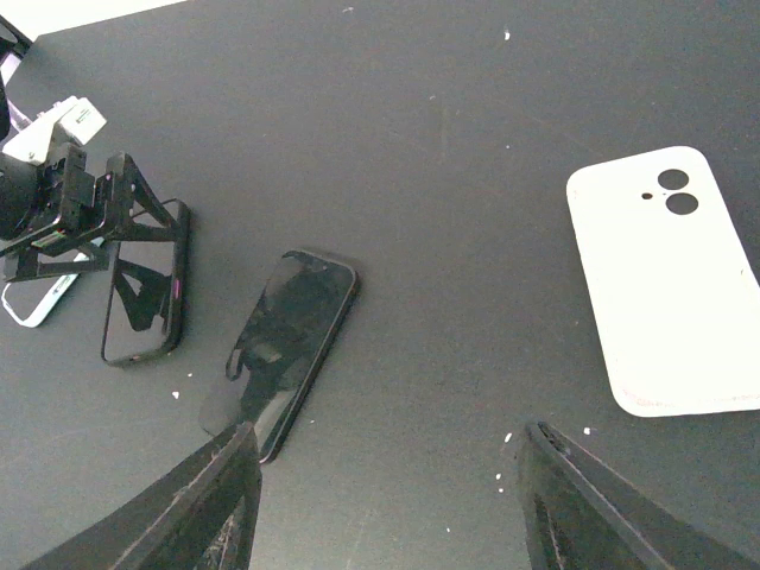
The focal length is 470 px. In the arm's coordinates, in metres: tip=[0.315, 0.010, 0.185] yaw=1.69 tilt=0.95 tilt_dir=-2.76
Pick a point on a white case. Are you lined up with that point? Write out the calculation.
White case: at (671, 282)
Spot straight below the gripper: (499, 486)
Gap right in the image ≈ 0.104 m
Gap up in the image ≈ 0.101 m
Image right, in the arm's axes = (cos(yaw), sin(yaw)) = (cos(1.69), sin(1.69)) = (-0.119, 0.993)
Image up, in the arm's axes = (-sin(yaw), cos(yaw)) = (-0.993, -0.119)
Move = gap right × image right + gap up × image up = 0.104 × (-0.119, 0.993) + 0.101 × (-0.993, -0.119) = (-0.113, 0.091) m
Goal = tip + move = (0.315, 0.010) + (-0.113, 0.091) = (0.202, 0.101) m
Distance to move = √((-0.113)² + 0.091²) = 0.145 m
Lined up (within 0.02 m)? 0.145 ≥ 0.02, so no
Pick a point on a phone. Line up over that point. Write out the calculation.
Phone: at (283, 343)
Spot straight below the gripper: (499, 486)
Gap right in the image ≈ -0.140 m
Gap up in the image ≈ 0.094 m
Image right, in the arm's axes = (cos(yaw), sin(yaw)) = (cos(1.69), sin(1.69)) = (-0.119, 0.993)
Image up, in the arm's axes = (-sin(yaw), cos(yaw)) = (-0.993, -0.119)
Move = gap right × image right + gap up × image up = -0.140 × (-0.119, 0.993) + 0.094 × (-0.993, -0.119) = (-0.077, -0.150) m
Goal = tip + move = (0.315, 0.010) + (-0.077, -0.150) = (0.238, -0.140) m
Distance to move = √((-0.077)² + (-0.150)²) = 0.169 m
Already lined up (within 0.02 m)? 0.169 ≥ 0.02, so no
